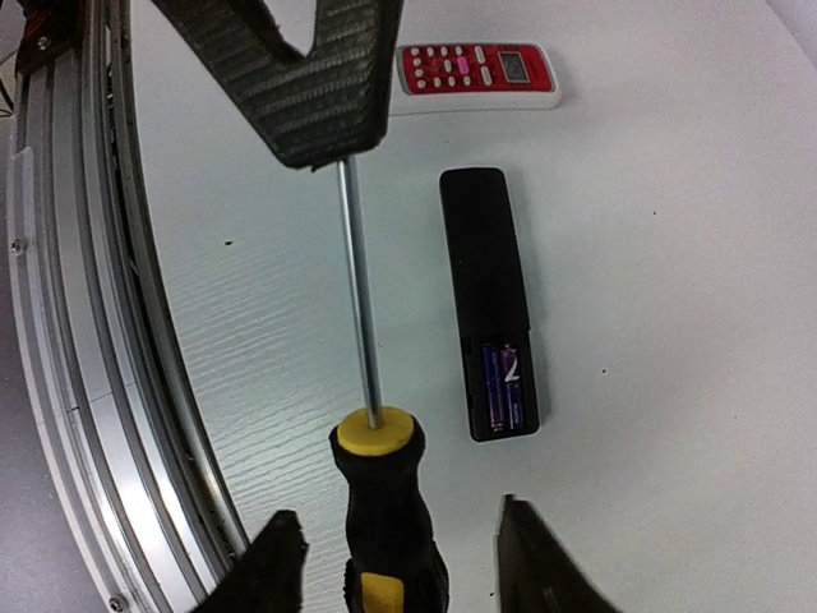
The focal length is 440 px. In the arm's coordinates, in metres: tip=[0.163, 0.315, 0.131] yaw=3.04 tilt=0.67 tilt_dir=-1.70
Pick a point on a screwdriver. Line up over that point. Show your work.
Screwdriver: at (383, 473)
Where the gripper would land: (396, 531)
Error right in the picture ≈ -0.003 m
Error up in the picture ≈ 0.018 m
Picture right, in the arm's axes = (cos(yaw), sin(yaw)) = (cos(3.04), sin(3.04)) = (-0.995, 0.101)
Picture up, in the arm's axes = (-sin(yaw), cos(yaw)) = (-0.101, -0.995)
Move = error right × picture right + error up × picture up = -0.003 × (-0.995, 0.101) + 0.018 × (-0.101, -0.995) = (0.001, -0.018) m
Goal = tip + move = (0.163, 0.315) + (0.001, -0.018) = (0.164, 0.297) m
Length of the move = √(0.001² + (-0.018)²) = 0.018 m
Lined up before moving (within 0.02 m)? 0.018 < 0.02, so yes
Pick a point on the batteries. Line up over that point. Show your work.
Batteries: at (506, 383)
Where the gripper would land: (396, 531)
Error right in the picture ≈ 0.060 m
Error up in the picture ≈ 0.038 m
Picture right, in the arm's axes = (cos(yaw), sin(yaw)) = (cos(3.04), sin(3.04)) = (-0.995, 0.101)
Picture up, in the arm's axes = (-sin(yaw), cos(yaw)) = (-0.101, -0.995)
Move = error right × picture right + error up × picture up = 0.060 × (-0.995, 0.101) + 0.038 × (-0.101, -0.995) = (-0.064, -0.032) m
Goal = tip + move = (0.163, 0.315) + (-0.064, -0.032) = (0.099, 0.283) m
Length of the move = √((-0.064)² + (-0.032)²) = 0.072 m
Lined up before moving (within 0.02 m)? 0.072 ≥ 0.02, so no
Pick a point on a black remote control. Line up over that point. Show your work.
Black remote control: at (492, 294)
Where the gripper would land: (396, 531)
Error right in the picture ≈ 0.055 m
Error up in the picture ≈ 0.086 m
Picture right, in the arm's axes = (cos(yaw), sin(yaw)) = (cos(3.04), sin(3.04)) = (-0.995, 0.101)
Picture up, in the arm's axes = (-sin(yaw), cos(yaw)) = (-0.101, -0.995)
Move = error right × picture right + error up × picture up = 0.055 × (-0.995, 0.101) + 0.086 × (-0.101, -0.995) = (-0.063, -0.080) m
Goal = tip + move = (0.163, 0.315) + (-0.063, -0.080) = (0.100, 0.235) m
Length of the move = √((-0.063)² + (-0.080)²) = 0.102 m
Lined up before moving (within 0.02 m)? 0.102 ≥ 0.02, so no
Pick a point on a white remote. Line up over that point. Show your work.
White remote: at (475, 70)
Where the gripper would land: (396, 531)
Error right in the picture ≈ 0.057 m
Error up in the picture ≈ 0.233 m
Picture right, in the arm's axes = (cos(yaw), sin(yaw)) = (cos(3.04), sin(3.04)) = (-0.995, 0.101)
Picture up, in the arm's axes = (-sin(yaw), cos(yaw)) = (-0.101, -0.995)
Move = error right × picture right + error up × picture up = 0.057 × (-0.995, 0.101) + 0.233 × (-0.101, -0.995) = (-0.080, -0.226) m
Goal = tip + move = (0.163, 0.315) + (-0.080, -0.226) = (0.083, 0.089) m
Length of the move = √((-0.080)² + (-0.226)²) = 0.240 m
Lined up before moving (within 0.02 m)? 0.240 ≥ 0.02, so no
